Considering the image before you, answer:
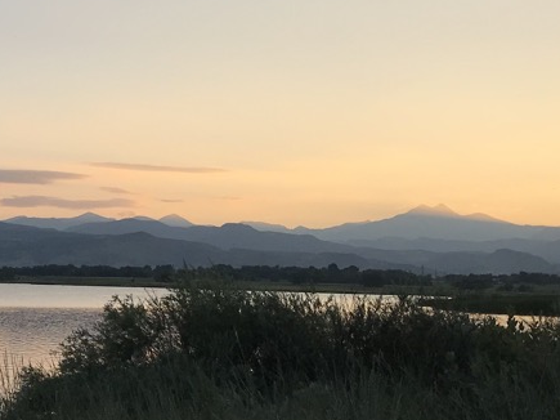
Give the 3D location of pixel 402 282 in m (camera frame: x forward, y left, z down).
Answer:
(14.42, -1.62, 0.98)

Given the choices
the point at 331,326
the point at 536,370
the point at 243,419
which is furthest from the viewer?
the point at 331,326

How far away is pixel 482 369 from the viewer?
11174 mm

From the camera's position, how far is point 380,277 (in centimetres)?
1532

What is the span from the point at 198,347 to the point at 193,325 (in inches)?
14.4

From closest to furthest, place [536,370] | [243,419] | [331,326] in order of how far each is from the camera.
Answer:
[243,419]
[536,370]
[331,326]

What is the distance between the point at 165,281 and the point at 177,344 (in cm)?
188

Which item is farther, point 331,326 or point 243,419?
point 331,326

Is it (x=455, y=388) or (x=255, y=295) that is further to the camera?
(x=255, y=295)

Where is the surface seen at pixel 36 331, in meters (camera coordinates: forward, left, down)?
(37.61, 8.76, 4.39)

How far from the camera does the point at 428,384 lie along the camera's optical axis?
1248cm

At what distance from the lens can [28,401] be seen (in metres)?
11.3

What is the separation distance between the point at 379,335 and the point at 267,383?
5.50ft

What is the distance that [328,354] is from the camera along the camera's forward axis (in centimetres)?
1283

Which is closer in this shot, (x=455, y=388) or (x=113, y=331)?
(x=455, y=388)

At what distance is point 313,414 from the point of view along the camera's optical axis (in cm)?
860

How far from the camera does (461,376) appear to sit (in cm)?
1193

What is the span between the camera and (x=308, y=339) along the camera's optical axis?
12.9 m

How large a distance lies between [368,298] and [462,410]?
3.63m

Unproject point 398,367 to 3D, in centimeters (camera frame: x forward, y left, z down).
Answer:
(1268, -138, 186)

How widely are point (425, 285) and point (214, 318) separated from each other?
3.01m

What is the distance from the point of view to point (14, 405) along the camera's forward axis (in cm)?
1071

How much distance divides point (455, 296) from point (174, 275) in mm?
3694
